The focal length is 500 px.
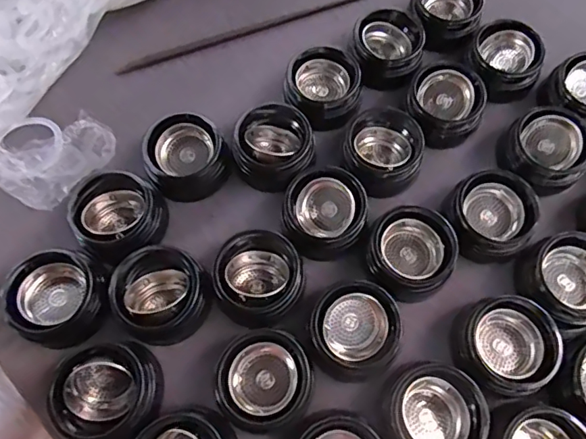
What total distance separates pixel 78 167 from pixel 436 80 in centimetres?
29.5

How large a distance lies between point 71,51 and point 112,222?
142 mm

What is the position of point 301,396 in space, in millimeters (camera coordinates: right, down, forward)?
(5, 114, 328)

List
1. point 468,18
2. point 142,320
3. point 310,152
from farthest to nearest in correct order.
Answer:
point 468,18, point 310,152, point 142,320

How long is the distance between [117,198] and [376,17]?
25.8cm

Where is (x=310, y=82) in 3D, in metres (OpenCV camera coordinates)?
(0.015, -0.116, 0.414)

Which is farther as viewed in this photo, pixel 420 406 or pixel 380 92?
pixel 380 92

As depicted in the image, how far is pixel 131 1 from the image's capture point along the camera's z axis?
1.400 ft

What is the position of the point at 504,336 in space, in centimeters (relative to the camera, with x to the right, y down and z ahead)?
(14.9, 8.2, 35.0)

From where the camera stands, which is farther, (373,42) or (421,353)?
(373,42)

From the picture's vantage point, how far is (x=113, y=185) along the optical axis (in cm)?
37.7

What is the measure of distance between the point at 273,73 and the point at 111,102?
141 millimetres

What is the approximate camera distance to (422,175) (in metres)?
0.402

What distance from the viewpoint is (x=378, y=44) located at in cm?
43.0

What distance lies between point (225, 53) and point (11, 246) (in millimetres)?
233

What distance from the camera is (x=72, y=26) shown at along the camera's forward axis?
0.378 m

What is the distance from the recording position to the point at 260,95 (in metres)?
0.436

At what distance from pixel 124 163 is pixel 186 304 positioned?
0.443ft

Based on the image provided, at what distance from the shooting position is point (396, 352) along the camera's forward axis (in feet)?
1.149

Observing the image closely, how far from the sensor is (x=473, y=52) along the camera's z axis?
41.2 centimetres

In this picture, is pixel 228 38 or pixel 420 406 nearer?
pixel 420 406

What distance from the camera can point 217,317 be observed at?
0.364 m

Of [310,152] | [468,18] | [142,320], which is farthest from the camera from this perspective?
[468,18]
